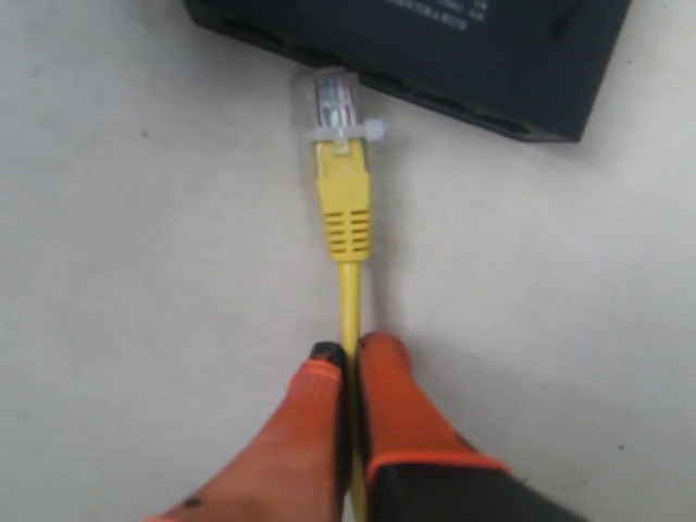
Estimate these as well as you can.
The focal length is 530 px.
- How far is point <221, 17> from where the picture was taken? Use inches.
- Its depth is about 4 inches.
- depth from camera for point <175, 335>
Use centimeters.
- I'd say 13 centimeters.
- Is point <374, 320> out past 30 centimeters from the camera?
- No.
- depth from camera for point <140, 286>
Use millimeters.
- Estimated at 124 millimeters.
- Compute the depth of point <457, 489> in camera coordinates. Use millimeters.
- I'd say 63 millimeters.
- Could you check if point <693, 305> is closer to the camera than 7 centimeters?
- No.
